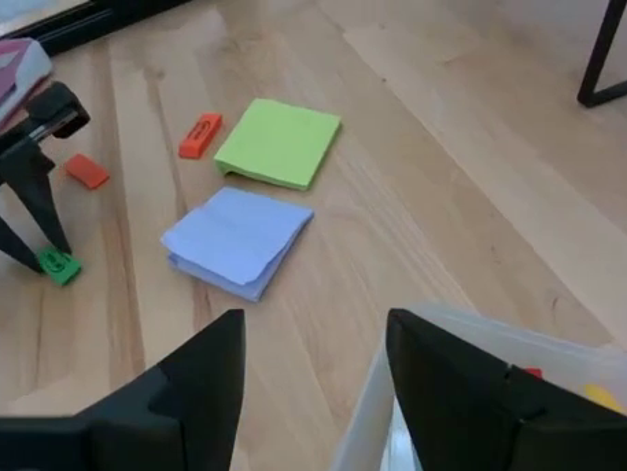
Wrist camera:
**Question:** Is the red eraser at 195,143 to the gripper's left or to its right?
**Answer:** left

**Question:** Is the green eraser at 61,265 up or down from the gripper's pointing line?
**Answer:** down

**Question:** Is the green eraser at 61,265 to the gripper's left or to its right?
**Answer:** left

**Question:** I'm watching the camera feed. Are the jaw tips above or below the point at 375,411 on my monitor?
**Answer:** above

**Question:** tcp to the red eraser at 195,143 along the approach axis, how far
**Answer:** 28.1 centimetres

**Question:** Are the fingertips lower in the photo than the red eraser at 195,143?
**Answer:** yes

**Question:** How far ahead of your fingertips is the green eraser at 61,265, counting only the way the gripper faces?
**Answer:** 20.3 centimetres

